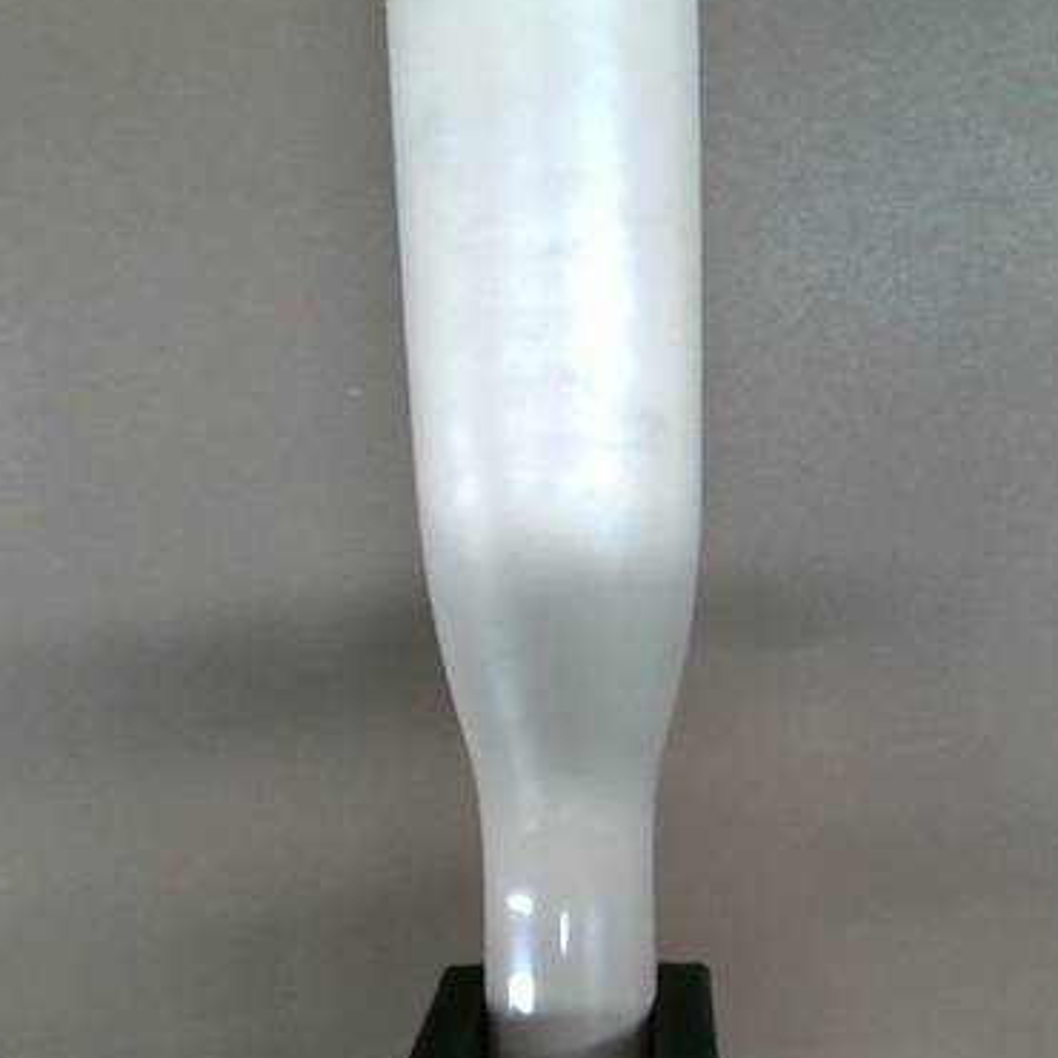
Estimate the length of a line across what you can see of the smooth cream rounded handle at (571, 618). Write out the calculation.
Physical span ≈ 3.4 cm
Endpoints: (439, 621), (688, 617)
Span in the image = √((688 − 439)² + (621 − 617)²) = 249 px
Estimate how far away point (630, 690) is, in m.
0.15
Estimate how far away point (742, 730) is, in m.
0.22
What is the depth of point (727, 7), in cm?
19.3
